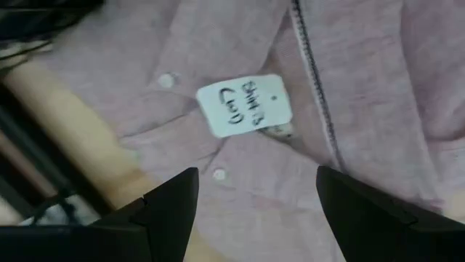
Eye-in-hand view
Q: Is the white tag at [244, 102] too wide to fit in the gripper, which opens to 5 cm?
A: no
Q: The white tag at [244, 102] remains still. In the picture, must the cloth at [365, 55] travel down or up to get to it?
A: down
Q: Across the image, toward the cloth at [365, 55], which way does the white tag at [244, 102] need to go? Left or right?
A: right
